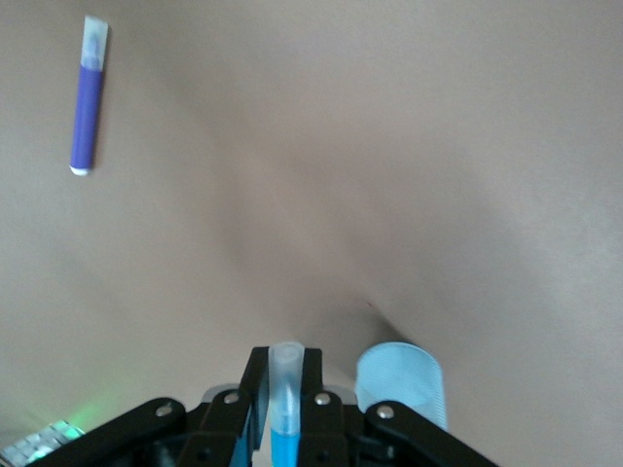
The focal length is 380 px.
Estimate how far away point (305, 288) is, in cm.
35.2
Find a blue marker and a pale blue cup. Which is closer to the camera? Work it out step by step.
Blue marker: at (95, 29), depth ≈ 28.5 cm
Pale blue cup: at (399, 372), depth ≈ 35.8 cm
Comparison: 28.5 < 35.8
Closer to the camera: blue marker
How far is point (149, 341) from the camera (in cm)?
42.9
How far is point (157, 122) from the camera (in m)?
0.314
